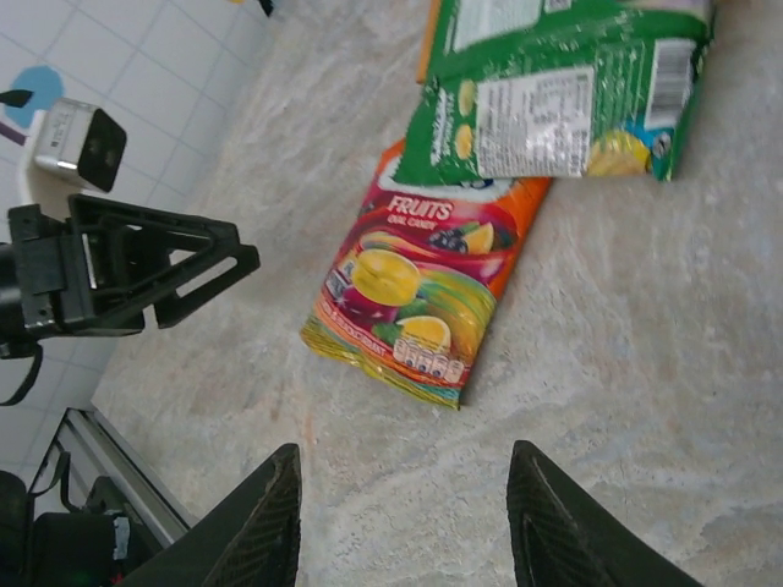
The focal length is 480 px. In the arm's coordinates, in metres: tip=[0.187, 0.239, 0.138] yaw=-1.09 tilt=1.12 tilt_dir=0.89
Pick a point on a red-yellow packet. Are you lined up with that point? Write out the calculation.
Red-yellow packet: pixel (416, 294)
Spot straight below the gripper: (627, 513)
Gap right in the image ~ -0.076 m
Gap up in the image ~ 0.112 m
Image right, in the arm's axes = (cos(yaw), sin(yaw)) = (cos(-1.09), sin(-1.09)) = (0.462, -0.887)
Image up, in the arm's axes = (-sin(yaw), cos(yaw)) = (0.887, 0.462)
Move = gap right * image right + gap up * image up = -0.076 * (0.462, -0.887) + 0.112 * (0.887, 0.462) = (0.064, 0.119) m
New position = tip + move = (0.187, 0.239) + (0.064, 0.119) = (0.251, 0.358) m
Distance to move = sqrt(0.064**2 + 0.119**2) = 0.135 m
Lined up (within 0.02 m)? 0.135 >= 0.02, so no
